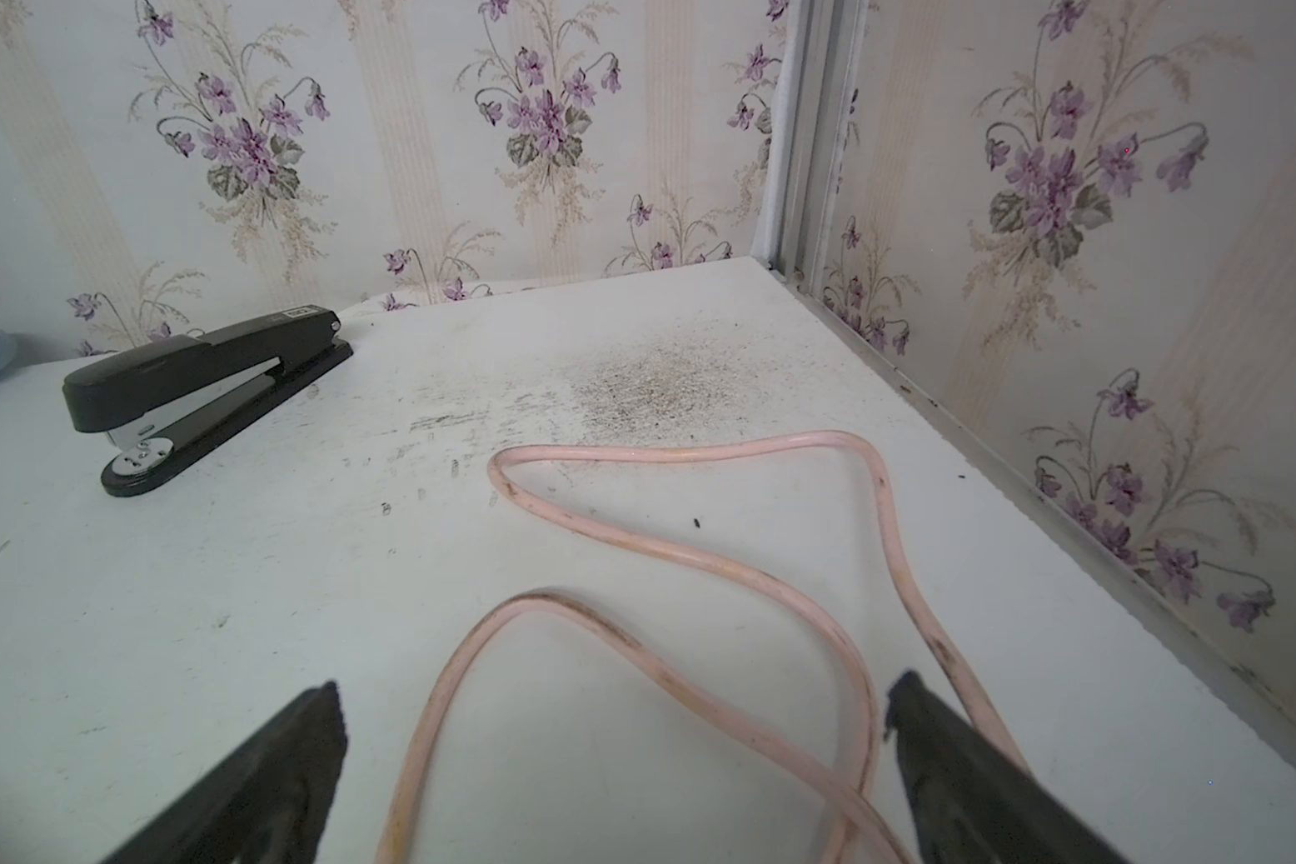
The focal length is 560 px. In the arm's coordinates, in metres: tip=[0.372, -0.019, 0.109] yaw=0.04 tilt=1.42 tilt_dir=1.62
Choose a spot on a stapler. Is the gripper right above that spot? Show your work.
Stapler: pixel (206, 391)
Spot straight below the gripper: below the image
Gap right in the image ≈ -0.237 m
Gap up in the image ≈ 0.215 m
Image right, in the arm's axes = (cos(yaw), sin(yaw)) = (cos(0.04), sin(0.04)) = (0.999, 0.040)
Image up, in the arm's axes = (-sin(yaw), cos(yaw)) = (-0.040, 0.999)
Move = gap right * image right + gap up * image up = -0.237 * (0.999, 0.040) + 0.215 * (-0.040, 0.999) = (-0.245, 0.205) m
Target = tip + move = (0.372, -0.019) + (-0.245, 0.205) = (0.127, 0.186) m
Distance to move = sqrt((-0.245)^2 + 0.205^2) = 0.319 m
Lined up (within 0.02 m)? 0.319 >= 0.02, so no
